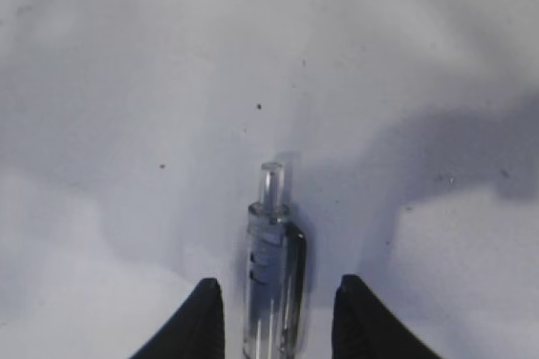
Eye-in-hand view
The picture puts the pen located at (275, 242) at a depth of 5 inches.
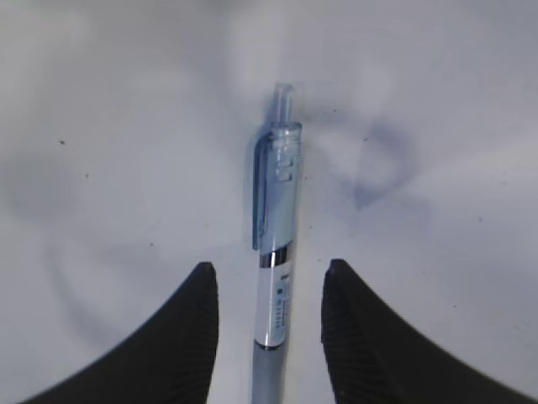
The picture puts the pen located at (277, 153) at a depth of 5 inches.
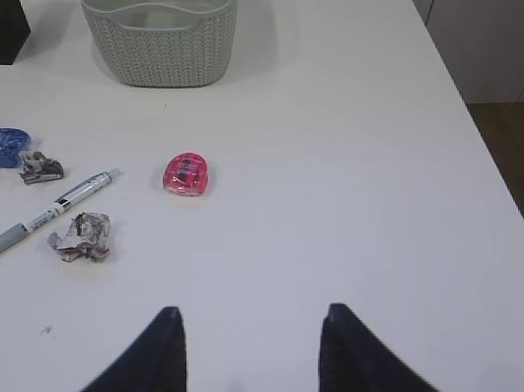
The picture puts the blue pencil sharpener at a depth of 17 inches.
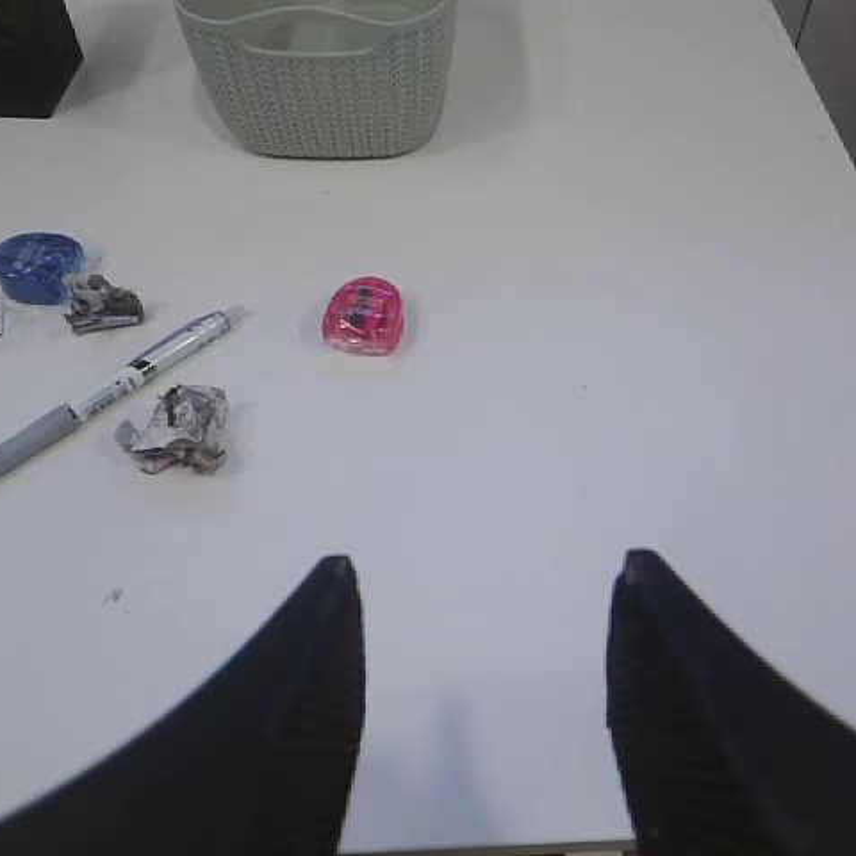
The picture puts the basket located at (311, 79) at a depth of 19 inches.
